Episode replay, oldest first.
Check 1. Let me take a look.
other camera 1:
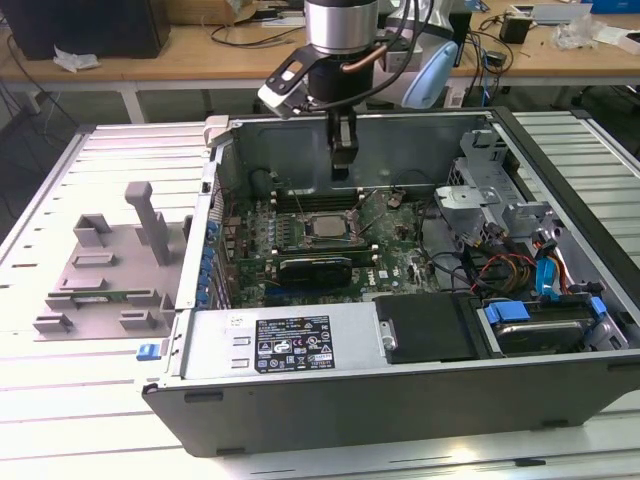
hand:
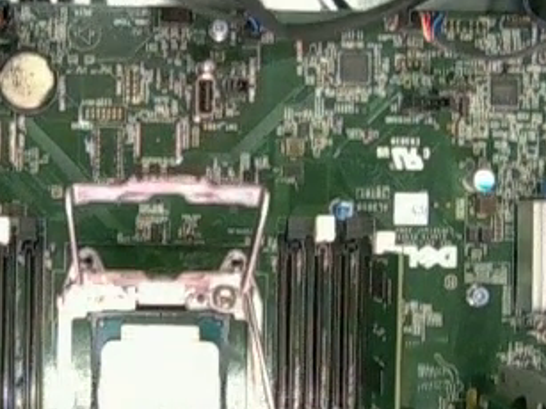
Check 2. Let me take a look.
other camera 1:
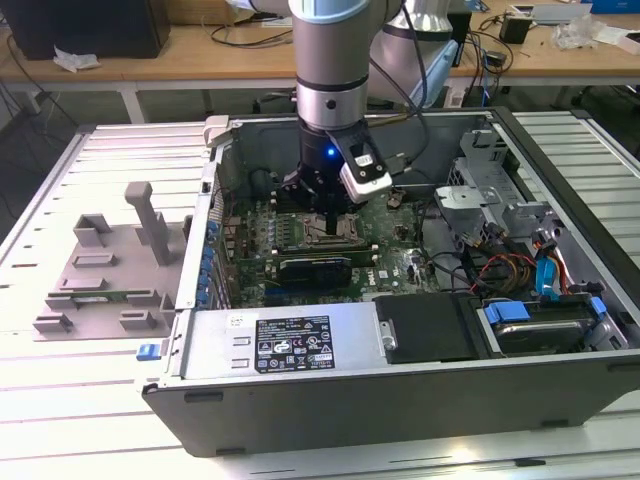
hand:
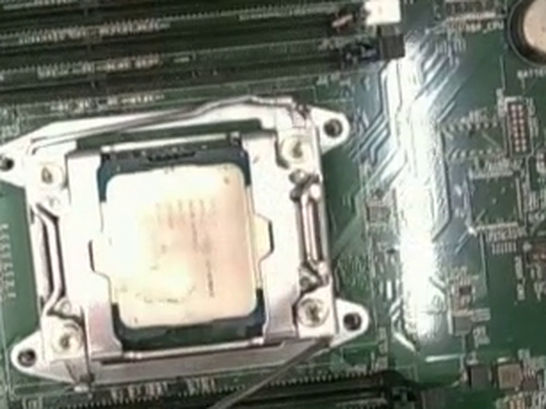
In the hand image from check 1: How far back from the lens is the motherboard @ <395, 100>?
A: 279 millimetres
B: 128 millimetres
A
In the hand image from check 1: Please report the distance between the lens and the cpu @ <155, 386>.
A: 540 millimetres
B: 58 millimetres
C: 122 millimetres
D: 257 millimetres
D
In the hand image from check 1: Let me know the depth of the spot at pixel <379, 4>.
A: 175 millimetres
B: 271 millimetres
B
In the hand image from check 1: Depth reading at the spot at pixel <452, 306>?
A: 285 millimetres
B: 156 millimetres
A
